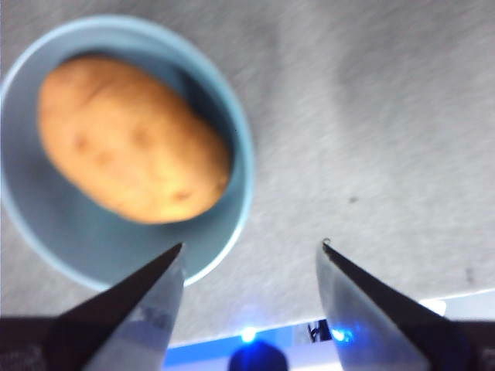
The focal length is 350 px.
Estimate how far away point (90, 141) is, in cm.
14.6
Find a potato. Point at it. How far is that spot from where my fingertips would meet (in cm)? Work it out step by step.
Where the fingertips would meet: at (253, 251), depth ≈ 13.4 cm
Potato: at (132, 139), depth ≈ 14.6 cm
Forward = object depth - fingertip depth = 14.6 - 13.4 = 1.2 cm
Right of the fingertips ≈ -5.0 cm
Down from the fingertips ≈ -4.5 cm
Distance = √(forward² + right² + down²) = √(1.2² + (-5.0)² + (-4.5)²) = 6.8 cm
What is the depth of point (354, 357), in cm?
9.8
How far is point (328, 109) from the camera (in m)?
0.190
